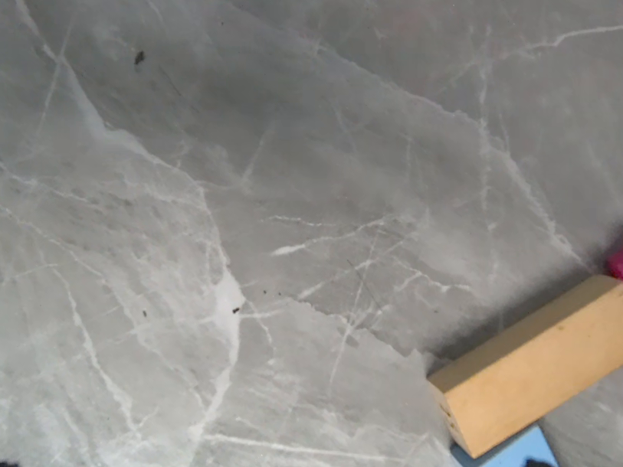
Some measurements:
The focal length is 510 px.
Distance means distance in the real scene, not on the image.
Quick check: how far is the spot at pixel (x=230, y=446) from the spot at pixel (x=159, y=263)? The distance from the spot at pixel (x=230, y=446) to the spot at pixel (x=159, y=263) is 2.5 in.
Give me the range from the camera to the spot at pixel (x=475, y=337). The depth of the spot at pixel (x=475, y=337) is 7.6 in.
What's the depth of the spot at pixel (x=340, y=265) in this frame? In camera coordinates, the spot at pixel (x=340, y=265) has a depth of 7.1 in.
So how far away from us is the spot at pixel (x=159, y=292) in this picture? In camera coordinates, the spot at pixel (x=159, y=292) has a depth of 6.6 in.
what depth is the spot at pixel (x=28, y=240) at Looking through the camera, the spot at pixel (x=28, y=240) is about 6.3 in away.
Work out how far the spot at pixel (x=28, y=240) is from the spot at pixel (x=159, y=292). The distance from the spot at pixel (x=28, y=240) to the spot at pixel (x=159, y=292) is 1.7 in.
If you measured straight from the spot at pixel (x=340, y=265) to the spot at pixel (x=158, y=227) with a ruler, what would you get? The distance from the spot at pixel (x=340, y=265) to the spot at pixel (x=158, y=227) is 2.5 in.
How far from the camera would you say the spot at pixel (x=158, y=227) is? The z-distance from the camera to the spot at pixel (x=158, y=227) is 6.6 in.
